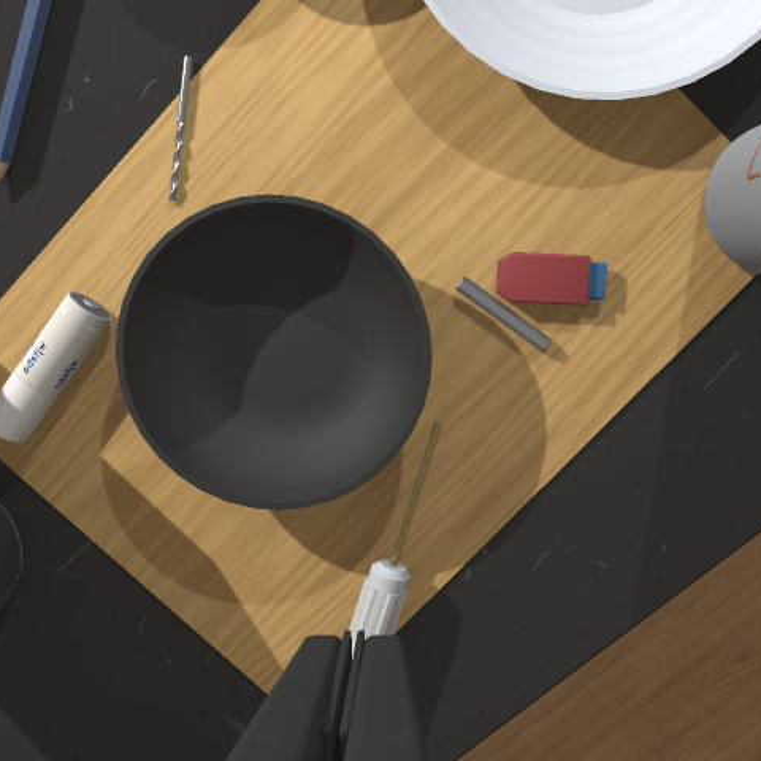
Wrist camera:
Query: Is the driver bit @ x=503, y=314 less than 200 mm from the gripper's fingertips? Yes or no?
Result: No
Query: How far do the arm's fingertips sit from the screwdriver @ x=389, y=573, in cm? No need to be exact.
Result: It's 25 cm.
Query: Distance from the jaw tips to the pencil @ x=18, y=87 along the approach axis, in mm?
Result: Looks like 245 mm.
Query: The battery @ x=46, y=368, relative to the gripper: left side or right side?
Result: Easy: left.
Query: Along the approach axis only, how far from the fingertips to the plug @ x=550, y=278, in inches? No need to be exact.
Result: Around 9 in forward.
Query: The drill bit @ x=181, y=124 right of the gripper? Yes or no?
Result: No
